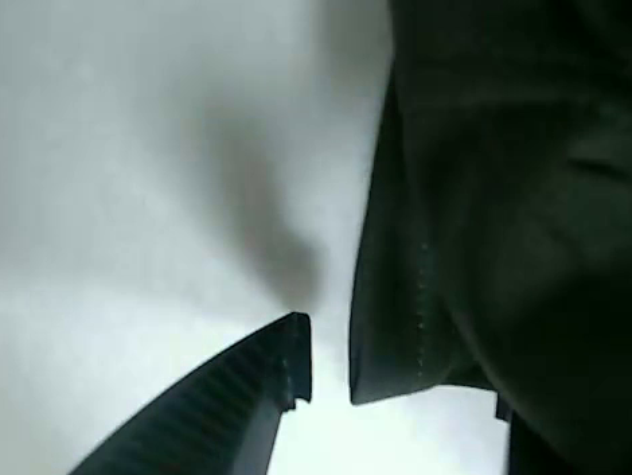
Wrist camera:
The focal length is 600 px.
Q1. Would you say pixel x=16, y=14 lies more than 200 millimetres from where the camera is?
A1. Nope.

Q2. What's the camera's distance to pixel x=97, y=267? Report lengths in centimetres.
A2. Approximately 12.3 centimetres.

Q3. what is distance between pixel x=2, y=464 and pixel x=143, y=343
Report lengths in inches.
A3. Approximately 2.6 inches.

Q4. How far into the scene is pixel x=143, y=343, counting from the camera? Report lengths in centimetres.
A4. Approximately 13.3 centimetres.

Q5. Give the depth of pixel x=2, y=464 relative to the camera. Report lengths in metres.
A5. Approximately 0.165 metres.

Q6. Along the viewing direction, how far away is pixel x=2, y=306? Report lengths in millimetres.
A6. Approximately 131 millimetres.

